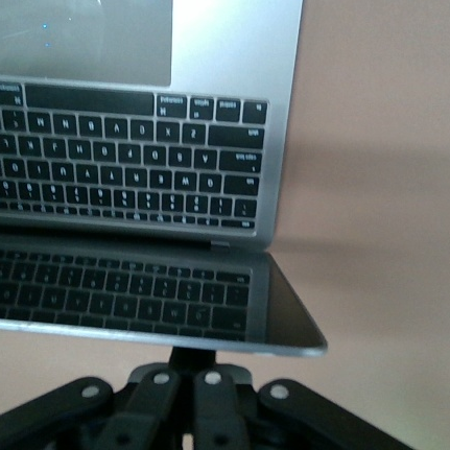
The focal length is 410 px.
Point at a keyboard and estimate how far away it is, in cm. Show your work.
Position in the image: (41, 149)
Endpoints: (69, 215), (79, 88)
Size in the image = √((79 - 69)² + (215 - 88)²) = 127 px
Actual size ≈ 10.1 cm
Distance from the camera = focal length × actual size / size in the image = 410 × 10.1 / 127 = 32.6 cm
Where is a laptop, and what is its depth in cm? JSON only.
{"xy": [90, 100], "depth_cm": 29.1}
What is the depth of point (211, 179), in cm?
31.0
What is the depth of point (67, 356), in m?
0.386
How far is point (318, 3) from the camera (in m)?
0.271
